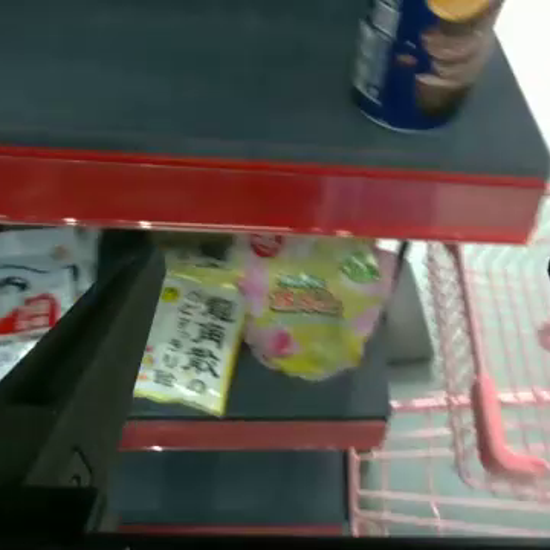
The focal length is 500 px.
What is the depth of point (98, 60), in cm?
28.9
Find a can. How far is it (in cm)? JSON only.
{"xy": [425, 37], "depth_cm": 23.1}
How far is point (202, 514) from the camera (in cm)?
89.6
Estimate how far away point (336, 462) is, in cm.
96.3
